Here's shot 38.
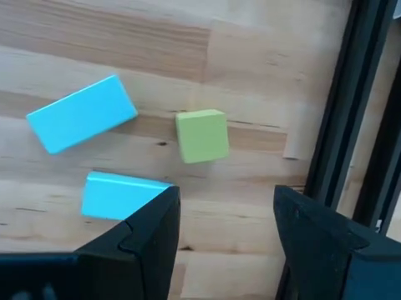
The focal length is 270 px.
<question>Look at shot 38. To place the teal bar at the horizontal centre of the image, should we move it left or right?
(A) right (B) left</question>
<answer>(A)</answer>
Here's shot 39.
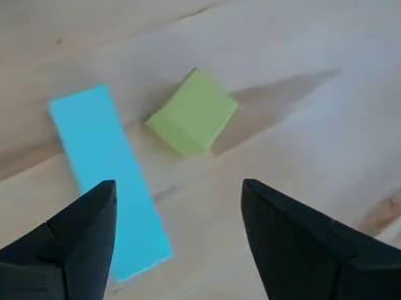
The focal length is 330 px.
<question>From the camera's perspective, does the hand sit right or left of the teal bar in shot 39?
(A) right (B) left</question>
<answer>(A)</answer>
